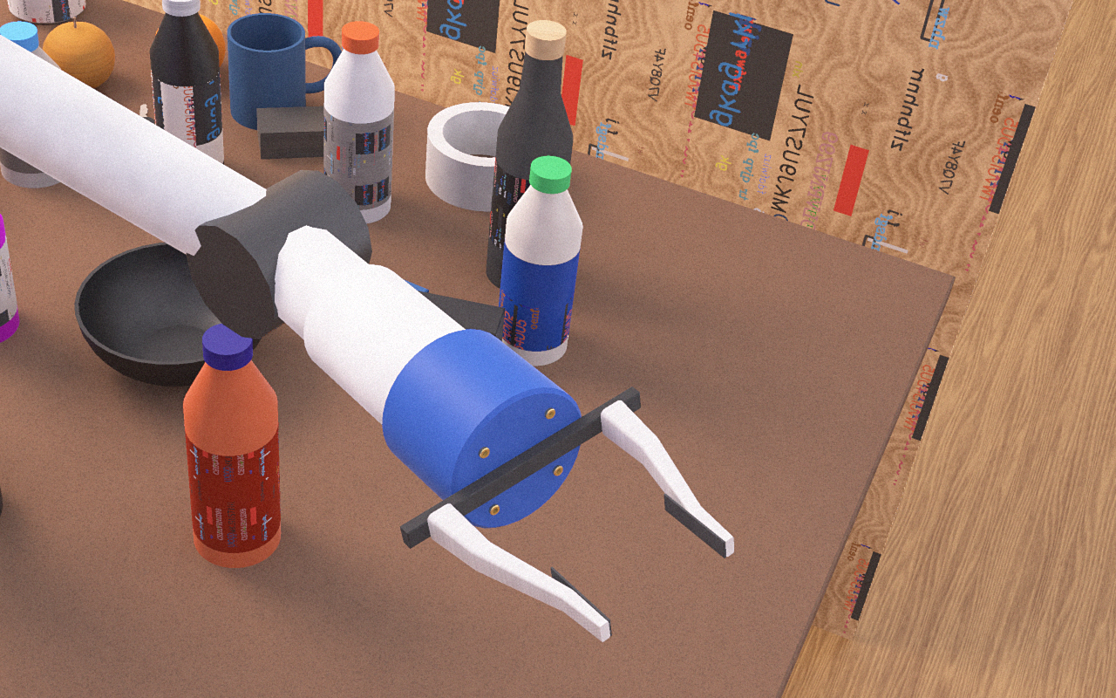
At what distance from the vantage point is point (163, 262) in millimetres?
1235

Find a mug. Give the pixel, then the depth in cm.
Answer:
[270, 68], 141.0 cm

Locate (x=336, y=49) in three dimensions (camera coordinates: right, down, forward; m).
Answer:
(-0.204, -0.277, 1.456)

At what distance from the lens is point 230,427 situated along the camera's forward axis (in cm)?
97.6

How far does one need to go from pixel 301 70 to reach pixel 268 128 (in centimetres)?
6.9

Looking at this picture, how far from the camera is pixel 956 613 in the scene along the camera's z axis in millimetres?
2138

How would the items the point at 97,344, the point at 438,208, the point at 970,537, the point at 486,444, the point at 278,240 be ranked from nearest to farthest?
the point at 486,444
the point at 278,240
the point at 97,344
the point at 438,208
the point at 970,537

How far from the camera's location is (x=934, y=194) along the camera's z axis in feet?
5.410

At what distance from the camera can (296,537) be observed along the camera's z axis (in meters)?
1.084

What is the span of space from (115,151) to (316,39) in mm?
706

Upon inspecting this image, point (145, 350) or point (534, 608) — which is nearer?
point (534, 608)

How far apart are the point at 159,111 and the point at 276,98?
13.4 centimetres

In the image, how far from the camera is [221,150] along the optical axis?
54.06 inches

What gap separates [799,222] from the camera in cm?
173.9

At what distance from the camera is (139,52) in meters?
1.533

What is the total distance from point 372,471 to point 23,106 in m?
0.448

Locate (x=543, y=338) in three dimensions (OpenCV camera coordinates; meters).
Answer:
(-0.011, -0.008, 1.225)

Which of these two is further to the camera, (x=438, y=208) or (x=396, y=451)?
(x=438, y=208)
